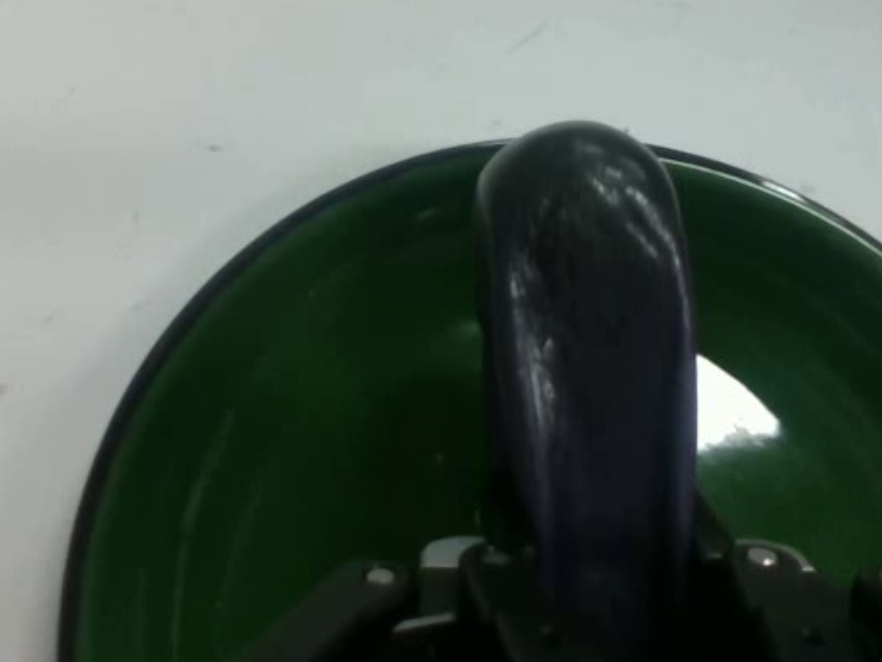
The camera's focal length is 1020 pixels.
Query: Find the depth of the eggplant located at (596, 375). Answer in millimetres. No need to be exact. Leave out the unit.
Result: 158
Query: How far does the eggplant located at (596, 375) extend at its longest (millimetres)? No need to be exact. Leave out the unit.
Result: 84
Query: The eggplant located at (596, 375) width (millimetres)? No need to be exact. Leave out the unit.
Result: 32
